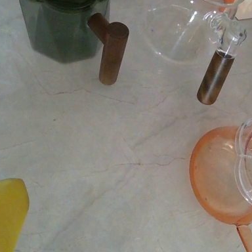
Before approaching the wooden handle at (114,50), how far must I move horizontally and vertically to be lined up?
left: 35mm, up: 9mm

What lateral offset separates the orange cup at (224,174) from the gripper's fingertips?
right: 79mm

